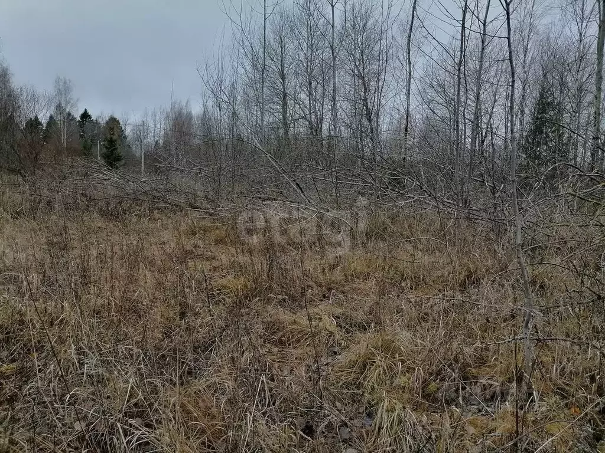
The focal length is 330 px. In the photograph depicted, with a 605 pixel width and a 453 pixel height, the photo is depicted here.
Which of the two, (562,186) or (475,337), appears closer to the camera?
(475,337)

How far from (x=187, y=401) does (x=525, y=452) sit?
5.43 ft

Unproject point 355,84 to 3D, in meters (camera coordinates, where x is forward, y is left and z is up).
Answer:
(6.29, -1.01, 2.71)

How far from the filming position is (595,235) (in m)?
2.54

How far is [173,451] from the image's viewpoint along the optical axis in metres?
1.49

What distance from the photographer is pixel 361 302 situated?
115 inches

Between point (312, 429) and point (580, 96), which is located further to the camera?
point (580, 96)

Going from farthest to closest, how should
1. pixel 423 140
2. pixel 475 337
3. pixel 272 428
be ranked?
pixel 423 140 → pixel 475 337 → pixel 272 428

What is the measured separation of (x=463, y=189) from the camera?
5.13 meters

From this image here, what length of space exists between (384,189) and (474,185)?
1469 mm

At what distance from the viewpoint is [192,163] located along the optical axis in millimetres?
8336

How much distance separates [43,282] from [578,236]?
15.1ft

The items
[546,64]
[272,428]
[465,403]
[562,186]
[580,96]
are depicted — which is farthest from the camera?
[546,64]

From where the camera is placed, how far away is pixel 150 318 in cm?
245

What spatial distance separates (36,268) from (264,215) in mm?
3145

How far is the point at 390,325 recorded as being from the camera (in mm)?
2496

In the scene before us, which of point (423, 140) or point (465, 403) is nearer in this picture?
point (465, 403)

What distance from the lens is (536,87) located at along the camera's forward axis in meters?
11.5

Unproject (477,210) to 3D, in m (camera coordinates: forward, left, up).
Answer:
(4.73, -2.50, 0.23)

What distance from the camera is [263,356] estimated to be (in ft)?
6.97

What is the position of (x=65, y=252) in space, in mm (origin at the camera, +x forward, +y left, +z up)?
(3508, 2512, -279)

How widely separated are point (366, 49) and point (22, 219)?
6.67 m

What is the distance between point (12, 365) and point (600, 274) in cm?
383
